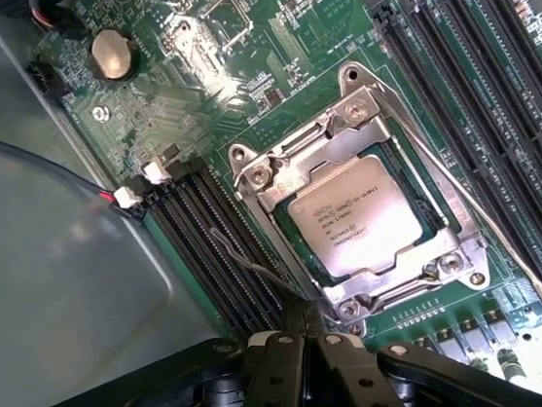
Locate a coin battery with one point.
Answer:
(114, 52)

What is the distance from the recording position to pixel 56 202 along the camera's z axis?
0.159 metres

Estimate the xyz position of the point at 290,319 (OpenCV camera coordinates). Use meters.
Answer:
(0.007, 0.041, 0.135)

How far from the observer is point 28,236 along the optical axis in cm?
14.0

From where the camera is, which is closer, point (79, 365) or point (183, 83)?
point (79, 365)

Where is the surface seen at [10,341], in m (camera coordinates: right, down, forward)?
(-0.081, 0.043, 0.118)

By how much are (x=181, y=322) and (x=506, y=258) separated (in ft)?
0.472

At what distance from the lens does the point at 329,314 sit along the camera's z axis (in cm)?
17.4

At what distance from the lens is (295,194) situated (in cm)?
15.9

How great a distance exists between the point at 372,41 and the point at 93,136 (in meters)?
0.134

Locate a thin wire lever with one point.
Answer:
(251, 265)

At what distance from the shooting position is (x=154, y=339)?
164mm

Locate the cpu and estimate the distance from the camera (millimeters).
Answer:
[354, 227], 154 millimeters

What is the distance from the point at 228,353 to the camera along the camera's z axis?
10.2 cm

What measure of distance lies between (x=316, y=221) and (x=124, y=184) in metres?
0.098

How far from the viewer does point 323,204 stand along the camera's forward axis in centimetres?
15.5

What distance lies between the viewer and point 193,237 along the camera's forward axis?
18.1cm

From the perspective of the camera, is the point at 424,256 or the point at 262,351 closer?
the point at 262,351

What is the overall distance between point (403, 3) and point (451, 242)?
87mm

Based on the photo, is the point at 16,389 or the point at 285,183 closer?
the point at 16,389
